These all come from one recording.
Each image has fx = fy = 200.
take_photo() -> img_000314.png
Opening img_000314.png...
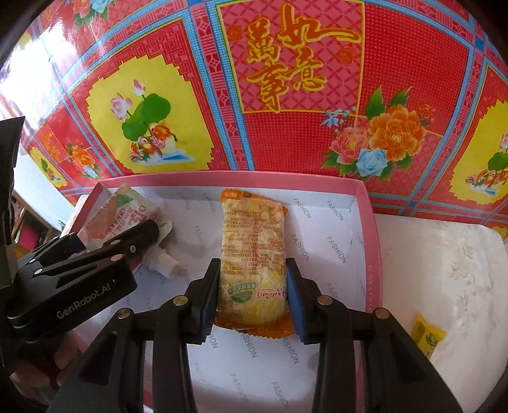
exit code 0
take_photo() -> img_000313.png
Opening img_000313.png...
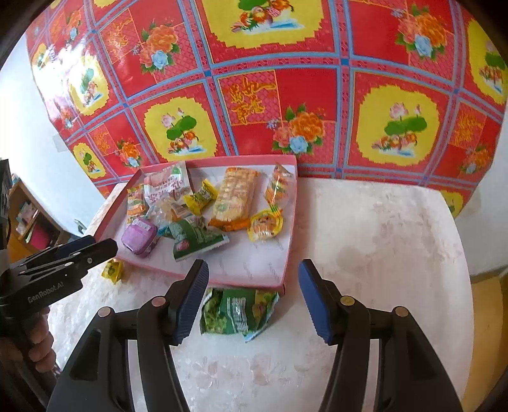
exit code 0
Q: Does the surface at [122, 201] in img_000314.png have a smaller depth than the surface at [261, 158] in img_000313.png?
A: Yes
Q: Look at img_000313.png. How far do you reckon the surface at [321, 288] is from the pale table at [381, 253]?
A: Approximately 0.127 m
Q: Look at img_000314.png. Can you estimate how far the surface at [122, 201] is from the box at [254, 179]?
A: Approximately 0.112 m
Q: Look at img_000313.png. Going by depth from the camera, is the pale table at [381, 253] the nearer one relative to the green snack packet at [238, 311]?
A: No
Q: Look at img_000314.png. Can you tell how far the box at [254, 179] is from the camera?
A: Approximately 0.141 m
